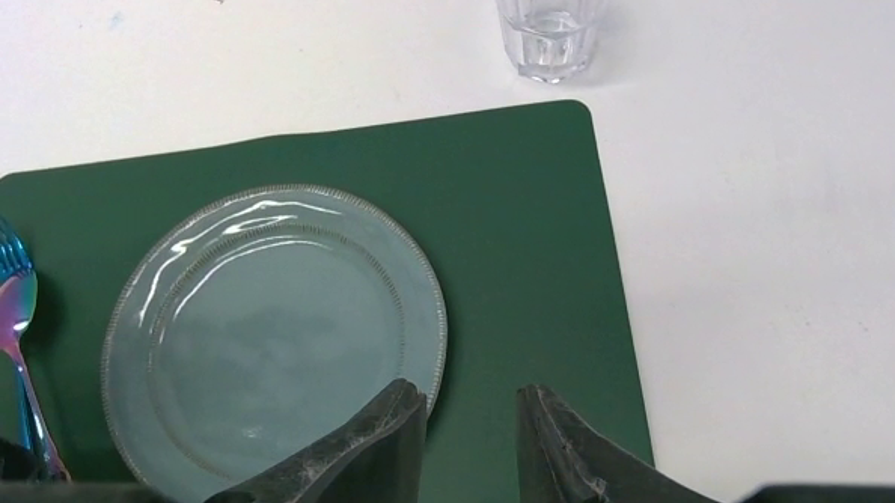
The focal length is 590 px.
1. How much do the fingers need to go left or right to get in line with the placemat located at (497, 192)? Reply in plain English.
To line the gripper up with the placemat, it needs to move 15 mm right.
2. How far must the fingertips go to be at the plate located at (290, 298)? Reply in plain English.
Measured at the fingertips, my distance to the plate is 270 mm.
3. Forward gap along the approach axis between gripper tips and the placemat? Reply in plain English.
Along the tool axis, the placemat sits beyond the tool tip by 250 mm.
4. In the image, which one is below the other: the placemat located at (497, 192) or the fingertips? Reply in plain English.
In the image, the fingertips are below the placemat located at (497, 192).
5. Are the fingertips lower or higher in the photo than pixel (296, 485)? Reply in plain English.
The fingertips are higher in the photo.
